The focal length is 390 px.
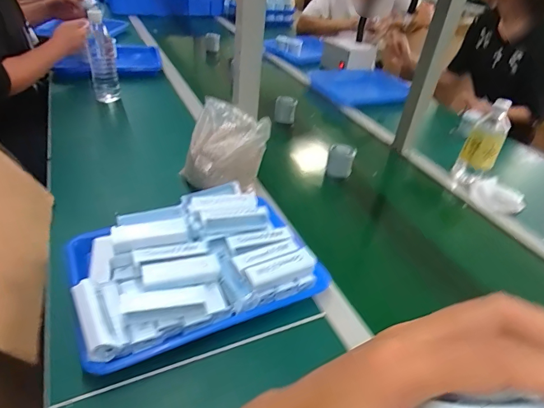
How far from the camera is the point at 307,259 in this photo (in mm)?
558

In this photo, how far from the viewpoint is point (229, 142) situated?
0.705 metres

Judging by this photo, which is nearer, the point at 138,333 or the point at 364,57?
the point at 138,333

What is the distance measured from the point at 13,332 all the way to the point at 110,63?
0.783 metres

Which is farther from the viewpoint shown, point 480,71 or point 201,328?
point 480,71

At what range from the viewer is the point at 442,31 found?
83.0 cm

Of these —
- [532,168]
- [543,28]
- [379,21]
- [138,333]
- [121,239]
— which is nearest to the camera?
[138,333]

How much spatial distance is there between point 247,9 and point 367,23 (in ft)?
4.816

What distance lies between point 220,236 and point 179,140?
3.099 ft

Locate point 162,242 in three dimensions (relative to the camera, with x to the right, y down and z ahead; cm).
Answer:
(-15.5, 5.4, 54.9)

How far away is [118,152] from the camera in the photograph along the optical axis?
4.535ft

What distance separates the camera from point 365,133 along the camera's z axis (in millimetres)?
1772

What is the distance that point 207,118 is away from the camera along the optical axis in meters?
0.737

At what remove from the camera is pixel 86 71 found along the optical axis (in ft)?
3.929

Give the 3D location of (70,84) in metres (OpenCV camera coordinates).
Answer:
(-0.613, -0.362, 1.180)

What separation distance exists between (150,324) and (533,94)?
1.478 metres

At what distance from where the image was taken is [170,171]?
1.471 meters

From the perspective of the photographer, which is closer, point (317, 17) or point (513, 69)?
point (513, 69)

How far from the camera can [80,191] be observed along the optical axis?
143.2 centimetres

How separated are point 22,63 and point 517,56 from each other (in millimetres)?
1549

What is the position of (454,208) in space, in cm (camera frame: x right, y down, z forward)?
(43.4, 1.0, 92.5)

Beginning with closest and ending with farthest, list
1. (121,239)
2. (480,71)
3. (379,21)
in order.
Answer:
(121,239), (480,71), (379,21)

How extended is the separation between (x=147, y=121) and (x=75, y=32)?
34.0 centimetres
